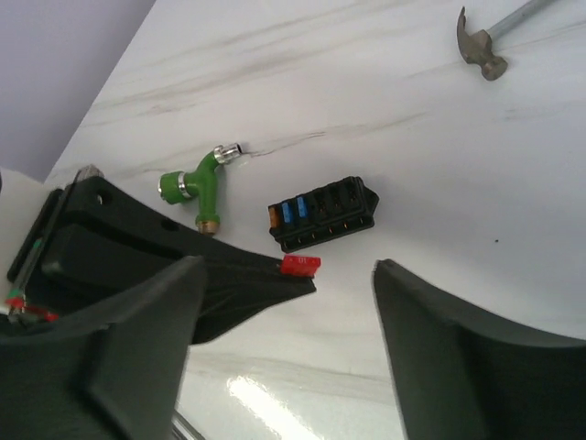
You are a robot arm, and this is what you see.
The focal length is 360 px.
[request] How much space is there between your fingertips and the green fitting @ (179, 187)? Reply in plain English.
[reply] Straight-line range from the fingertips to the green fitting @ (179, 187): 30.2 cm.
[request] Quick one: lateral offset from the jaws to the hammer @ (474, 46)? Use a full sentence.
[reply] In the left-right direction, the hammer @ (474, 46) is displaced from the claw by 16.9 cm right.
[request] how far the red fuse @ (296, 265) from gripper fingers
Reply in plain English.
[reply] Straight-line range from the fingertips to the red fuse @ (296, 265): 3.2 cm.
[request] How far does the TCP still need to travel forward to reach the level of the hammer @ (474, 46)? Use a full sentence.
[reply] Measured along the approach axis, the fingertips are short of the hammer @ (474, 46) by 25.2 cm.
